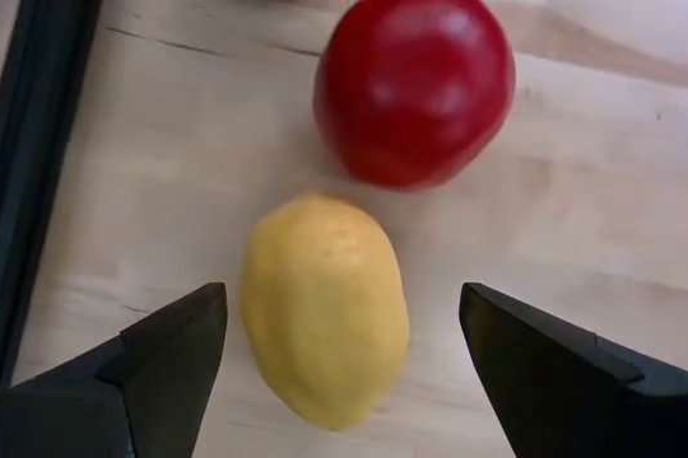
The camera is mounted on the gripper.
Prompt: Sweeping the red apple located at (413, 88) closer to the black frame rail located at (15, 191): fingers go on which side of the red apple located at (413, 88), left or right, in the camera view?
Response: right

Prompt: If the camera photo were rotated 360 degrees, which side of the red apple located at (413, 88) would the black frame rail located at (15, 191) appear on: right or left?
Response: left

Prompt: Once the picture is rotated 180 degrees, which would have the larger top-origin y pixel value, the red apple located at (413, 88) or the black frame rail located at (15, 191)?
Response: the red apple

